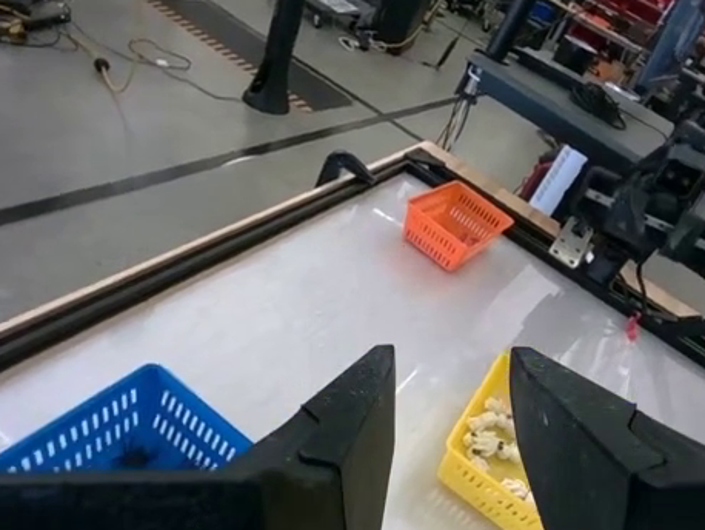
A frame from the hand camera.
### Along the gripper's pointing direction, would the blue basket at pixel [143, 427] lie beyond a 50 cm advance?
no

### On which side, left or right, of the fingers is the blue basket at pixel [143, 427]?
left

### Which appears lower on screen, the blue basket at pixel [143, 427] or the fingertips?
the blue basket at pixel [143, 427]

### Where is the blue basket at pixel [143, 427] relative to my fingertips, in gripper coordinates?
left by 20.5 cm; down by 16.8 cm; forward by 20.6 cm

